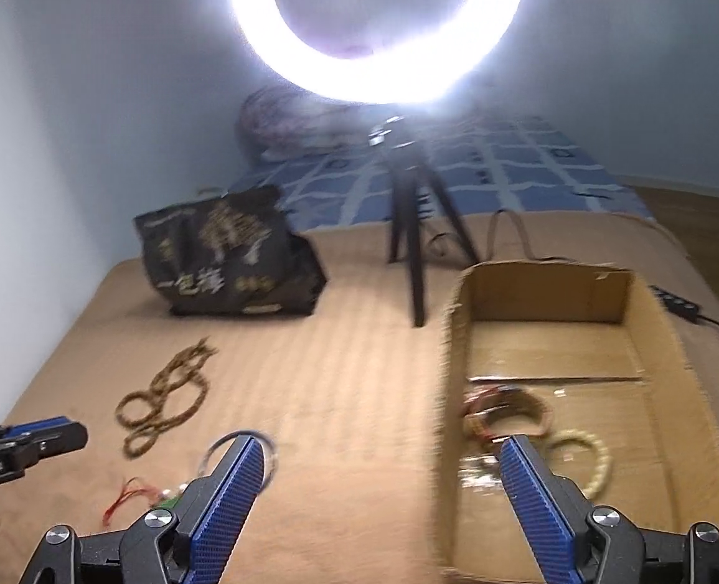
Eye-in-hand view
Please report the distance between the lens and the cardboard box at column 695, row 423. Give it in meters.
The depth is 0.164 m.
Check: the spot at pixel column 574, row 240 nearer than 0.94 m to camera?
Yes
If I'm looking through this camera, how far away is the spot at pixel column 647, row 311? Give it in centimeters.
Around 25.3 cm.
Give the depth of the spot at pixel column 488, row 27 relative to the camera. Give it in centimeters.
Roughly 24.2 cm from the viewpoint.
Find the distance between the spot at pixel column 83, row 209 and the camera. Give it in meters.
Maybe 0.588 m.
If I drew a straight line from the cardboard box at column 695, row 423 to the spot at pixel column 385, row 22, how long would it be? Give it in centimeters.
Approximately 38.8 cm.
